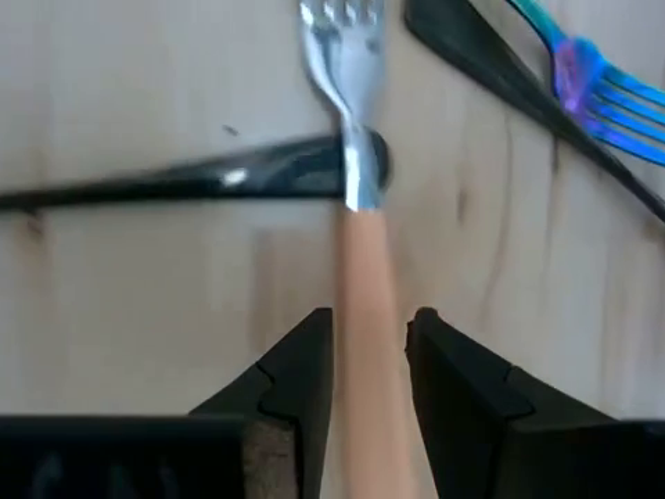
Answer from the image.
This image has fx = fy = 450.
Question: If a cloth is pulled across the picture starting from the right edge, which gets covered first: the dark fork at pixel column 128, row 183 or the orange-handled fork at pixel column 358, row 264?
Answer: The orange-handled fork

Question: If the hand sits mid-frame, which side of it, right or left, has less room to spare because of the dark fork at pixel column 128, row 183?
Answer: Left

